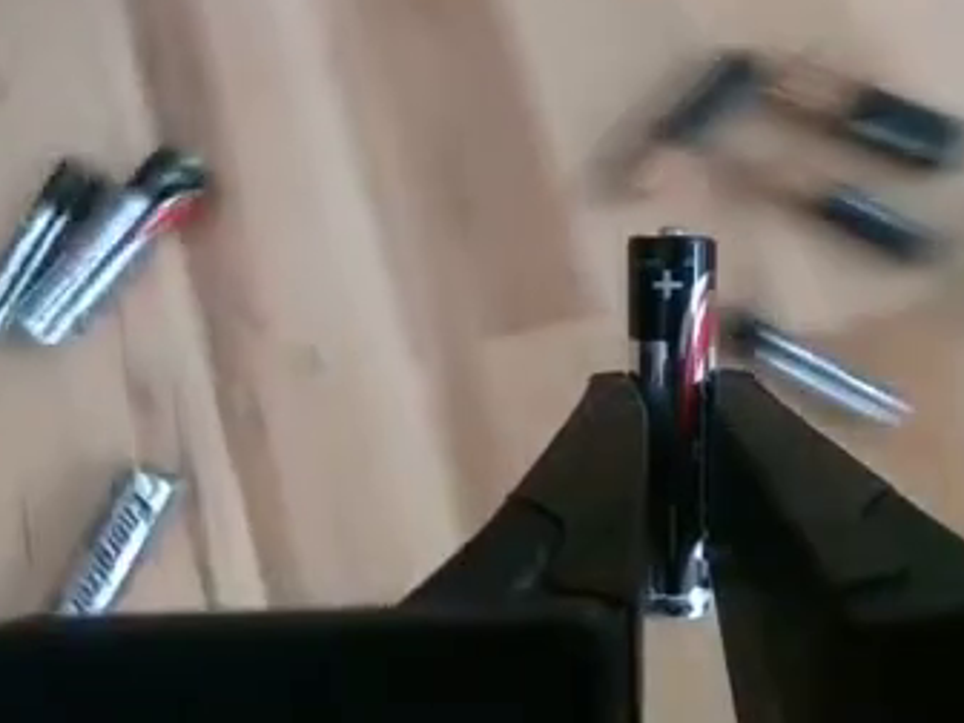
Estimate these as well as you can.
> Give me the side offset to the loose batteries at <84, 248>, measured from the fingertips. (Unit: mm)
About 126 mm to the left, I think.
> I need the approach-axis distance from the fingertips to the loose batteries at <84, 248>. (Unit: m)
About 0.103 m, forward only.
